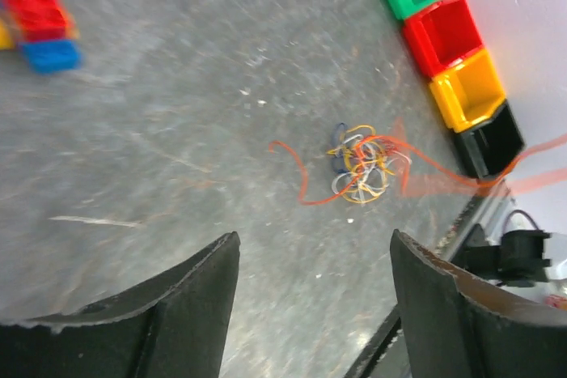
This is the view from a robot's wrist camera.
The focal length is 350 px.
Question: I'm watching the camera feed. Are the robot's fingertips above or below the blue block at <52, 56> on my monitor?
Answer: below

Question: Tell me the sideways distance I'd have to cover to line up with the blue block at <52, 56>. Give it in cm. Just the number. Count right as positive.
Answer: -20.8

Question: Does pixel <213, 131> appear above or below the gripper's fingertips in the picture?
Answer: above

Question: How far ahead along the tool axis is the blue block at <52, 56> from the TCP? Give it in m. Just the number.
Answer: 0.180

